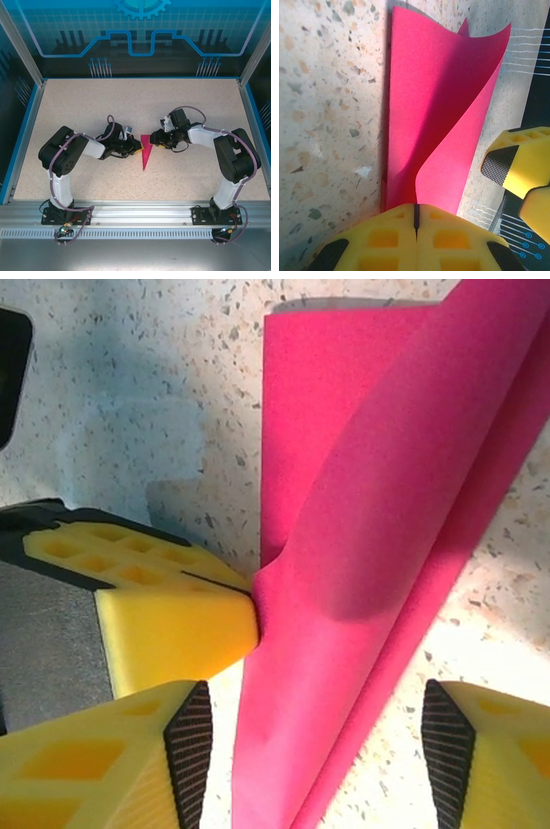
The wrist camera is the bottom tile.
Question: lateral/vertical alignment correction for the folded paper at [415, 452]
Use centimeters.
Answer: 1.8 centimeters right, then 4.0 centimeters up

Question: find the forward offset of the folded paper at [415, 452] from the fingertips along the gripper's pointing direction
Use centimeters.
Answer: approx. 2.1 centimeters

